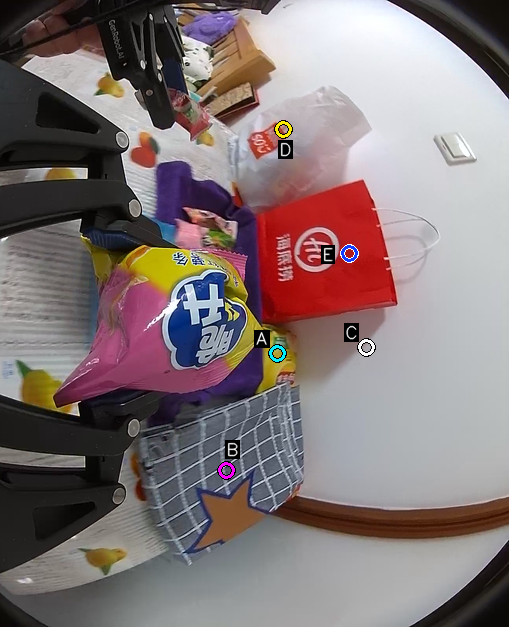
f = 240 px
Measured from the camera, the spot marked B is 340 mm away.
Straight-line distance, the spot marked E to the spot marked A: 230 mm.
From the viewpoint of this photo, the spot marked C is 433 mm away.
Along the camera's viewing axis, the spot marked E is 356 mm out.
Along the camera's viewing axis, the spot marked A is 464 mm out.
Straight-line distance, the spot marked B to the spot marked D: 653 mm.
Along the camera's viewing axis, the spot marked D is 384 mm out.
